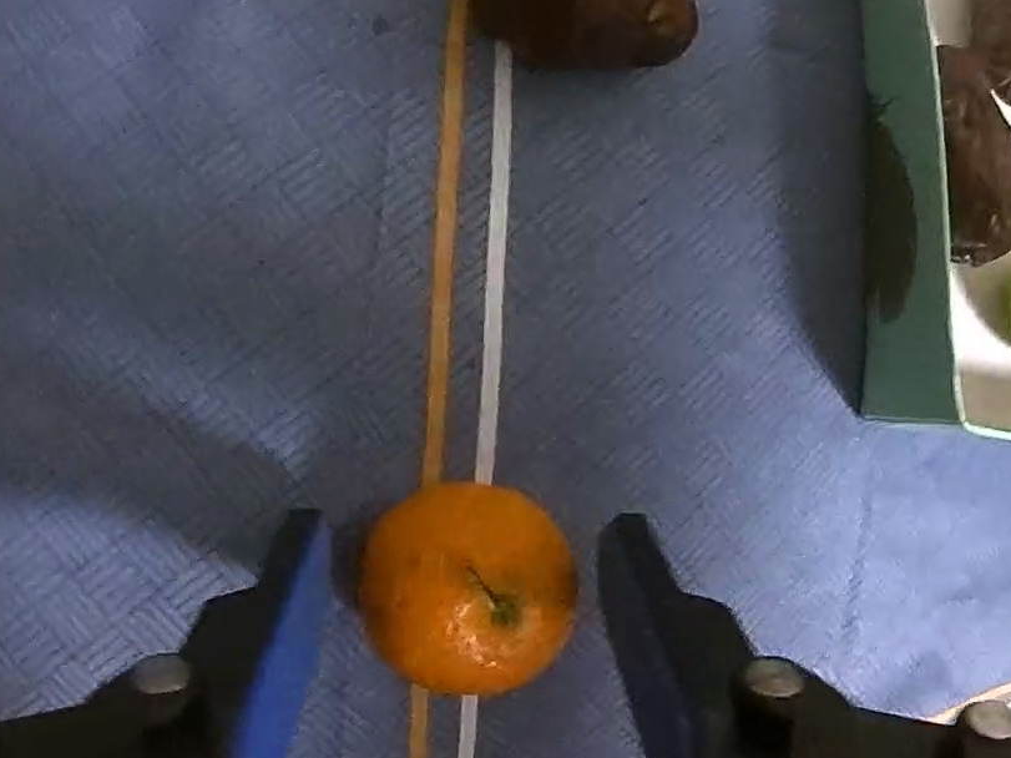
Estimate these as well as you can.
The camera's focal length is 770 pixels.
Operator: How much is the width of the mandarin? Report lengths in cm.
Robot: 3.6 cm
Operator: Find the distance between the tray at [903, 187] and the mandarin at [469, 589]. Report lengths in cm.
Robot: 12.3 cm
